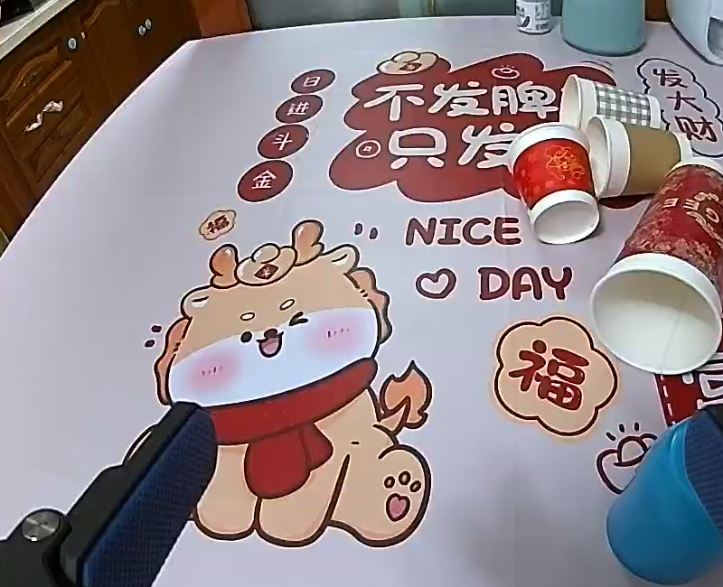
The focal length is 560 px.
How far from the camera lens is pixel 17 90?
1.28 meters

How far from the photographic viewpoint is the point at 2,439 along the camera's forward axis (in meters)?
0.39

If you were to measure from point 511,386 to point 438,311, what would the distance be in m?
0.08

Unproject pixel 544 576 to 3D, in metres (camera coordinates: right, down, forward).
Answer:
(0.095, 0.159, 0.268)

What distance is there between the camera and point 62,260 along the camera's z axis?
52.0 centimetres

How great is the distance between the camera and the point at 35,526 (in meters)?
0.07

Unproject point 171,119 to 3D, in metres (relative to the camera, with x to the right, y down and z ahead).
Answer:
(-0.255, -0.220, 0.675)

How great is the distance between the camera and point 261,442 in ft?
1.17

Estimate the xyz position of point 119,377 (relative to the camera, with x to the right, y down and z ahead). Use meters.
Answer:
(-0.193, 0.068, 0.410)

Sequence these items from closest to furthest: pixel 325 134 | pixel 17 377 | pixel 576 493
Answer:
pixel 576 493, pixel 17 377, pixel 325 134

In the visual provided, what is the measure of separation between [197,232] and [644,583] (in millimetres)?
458

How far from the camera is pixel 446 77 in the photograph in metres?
0.64

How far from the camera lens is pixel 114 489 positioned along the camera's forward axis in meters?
0.08

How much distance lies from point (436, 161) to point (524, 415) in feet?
0.92

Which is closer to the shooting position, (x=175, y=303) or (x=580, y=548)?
(x=580, y=548)

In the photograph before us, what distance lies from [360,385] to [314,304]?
83 mm

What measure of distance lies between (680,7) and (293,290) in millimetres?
641

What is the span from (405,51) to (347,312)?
0.45 metres

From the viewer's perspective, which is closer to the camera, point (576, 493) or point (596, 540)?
point (596, 540)

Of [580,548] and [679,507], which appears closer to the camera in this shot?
[679,507]

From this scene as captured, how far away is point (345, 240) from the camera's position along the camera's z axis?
0.47 metres

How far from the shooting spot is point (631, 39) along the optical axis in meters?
0.61

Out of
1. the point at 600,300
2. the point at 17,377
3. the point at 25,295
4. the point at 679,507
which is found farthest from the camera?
the point at 25,295
